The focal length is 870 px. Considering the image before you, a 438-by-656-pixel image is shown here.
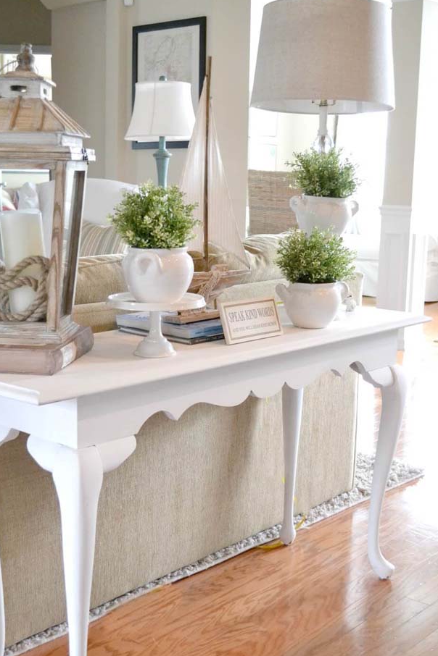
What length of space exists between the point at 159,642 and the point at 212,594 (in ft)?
0.90

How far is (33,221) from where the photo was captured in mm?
1547

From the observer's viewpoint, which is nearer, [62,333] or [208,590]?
[62,333]

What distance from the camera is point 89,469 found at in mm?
1564

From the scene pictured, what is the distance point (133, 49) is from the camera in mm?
6286

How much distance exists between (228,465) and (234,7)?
4.16 m

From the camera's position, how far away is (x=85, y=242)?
332cm

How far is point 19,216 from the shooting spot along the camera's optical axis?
1544mm

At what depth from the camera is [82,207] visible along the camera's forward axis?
1.70m

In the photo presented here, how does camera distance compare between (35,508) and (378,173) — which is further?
(378,173)

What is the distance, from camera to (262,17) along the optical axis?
2.33 meters

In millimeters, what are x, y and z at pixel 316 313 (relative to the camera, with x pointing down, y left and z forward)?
(-34, -234, 2092)

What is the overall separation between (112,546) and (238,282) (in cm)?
73

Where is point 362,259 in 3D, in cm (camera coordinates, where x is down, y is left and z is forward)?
(-61, -127, 771)

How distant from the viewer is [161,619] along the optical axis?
2163 mm

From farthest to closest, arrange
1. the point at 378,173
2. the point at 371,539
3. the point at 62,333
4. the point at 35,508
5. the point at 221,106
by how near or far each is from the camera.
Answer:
the point at 378,173
the point at 221,106
the point at 371,539
the point at 35,508
the point at 62,333

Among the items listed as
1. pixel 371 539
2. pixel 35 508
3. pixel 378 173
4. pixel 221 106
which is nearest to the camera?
pixel 35 508

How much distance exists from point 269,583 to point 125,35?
4.93 m

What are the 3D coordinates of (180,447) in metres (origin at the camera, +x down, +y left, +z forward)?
(0.32, 0.10, 2.31)

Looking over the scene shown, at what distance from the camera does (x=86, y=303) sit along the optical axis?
6.88ft

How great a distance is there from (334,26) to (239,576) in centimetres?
147

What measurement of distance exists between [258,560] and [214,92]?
157 inches

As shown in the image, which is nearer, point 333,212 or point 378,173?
point 333,212
